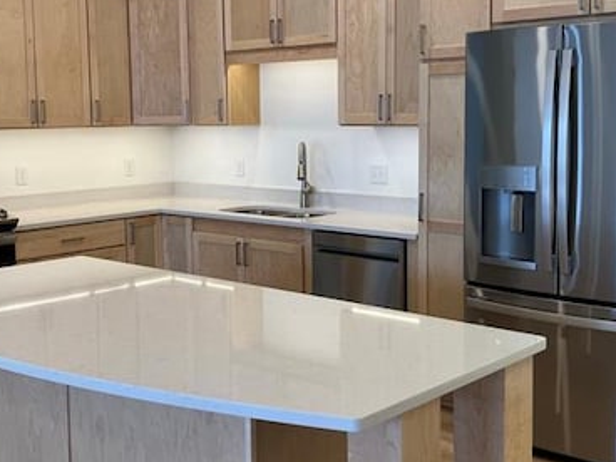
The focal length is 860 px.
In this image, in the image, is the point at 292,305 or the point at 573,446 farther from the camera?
the point at 573,446

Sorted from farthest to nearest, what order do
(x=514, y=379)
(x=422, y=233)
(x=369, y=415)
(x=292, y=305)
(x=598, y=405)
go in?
(x=422, y=233) → (x=598, y=405) → (x=292, y=305) → (x=514, y=379) → (x=369, y=415)

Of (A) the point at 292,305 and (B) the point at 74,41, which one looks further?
(B) the point at 74,41

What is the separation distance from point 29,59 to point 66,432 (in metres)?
2.90

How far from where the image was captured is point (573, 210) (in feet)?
11.0

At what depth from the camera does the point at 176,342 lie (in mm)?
2164

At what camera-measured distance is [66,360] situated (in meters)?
2.00

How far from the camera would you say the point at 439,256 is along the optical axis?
4.01 metres

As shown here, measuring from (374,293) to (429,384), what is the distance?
8.03ft

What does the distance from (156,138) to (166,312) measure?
3618mm

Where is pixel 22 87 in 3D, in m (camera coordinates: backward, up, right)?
(-4.82, 0.81, -1.61)

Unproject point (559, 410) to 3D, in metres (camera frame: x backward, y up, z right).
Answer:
(-3.53, -0.73, 1.02)

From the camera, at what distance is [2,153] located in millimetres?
5137

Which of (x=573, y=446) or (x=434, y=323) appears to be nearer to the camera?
(x=434, y=323)

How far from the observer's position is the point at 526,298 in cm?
358

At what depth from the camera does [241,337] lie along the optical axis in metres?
2.21

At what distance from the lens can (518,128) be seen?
349 cm

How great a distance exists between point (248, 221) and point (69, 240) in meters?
1.01

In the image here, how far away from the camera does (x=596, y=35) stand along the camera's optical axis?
10.6 ft

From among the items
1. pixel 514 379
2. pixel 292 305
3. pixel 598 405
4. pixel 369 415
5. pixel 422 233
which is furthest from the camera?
pixel 422 233

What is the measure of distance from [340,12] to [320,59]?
29 cm

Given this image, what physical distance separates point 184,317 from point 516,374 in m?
0.92

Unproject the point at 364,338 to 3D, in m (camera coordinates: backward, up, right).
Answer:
(-2.19, -0.27, 0.14)
